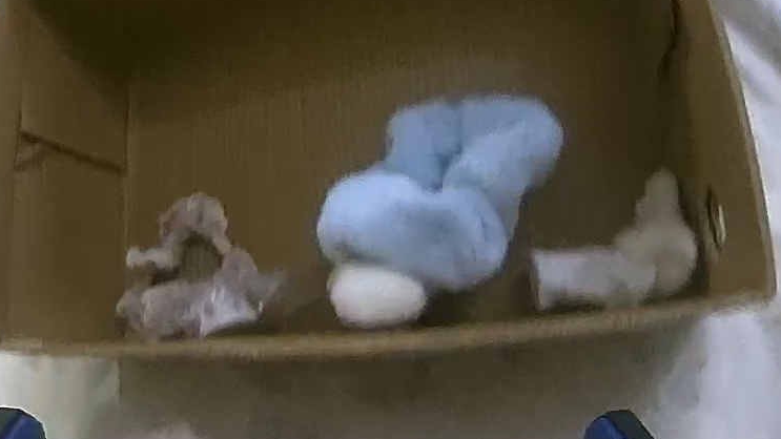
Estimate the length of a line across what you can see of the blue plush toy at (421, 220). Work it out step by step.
Physical span ≈ 10.5 cm
Edge pixels: (339, 318), (526, 97)
Span in pixels = √((526 − 339)² + (318 − 97)²) = 289 px
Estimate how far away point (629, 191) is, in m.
0.242
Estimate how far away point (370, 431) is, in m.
0.252
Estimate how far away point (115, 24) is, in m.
0.337
